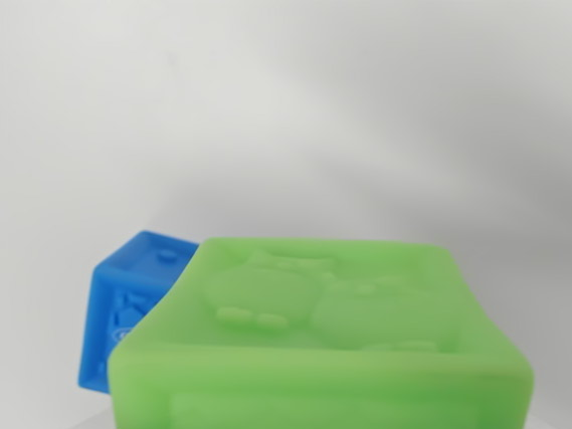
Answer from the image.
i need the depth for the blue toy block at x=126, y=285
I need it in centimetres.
19.6
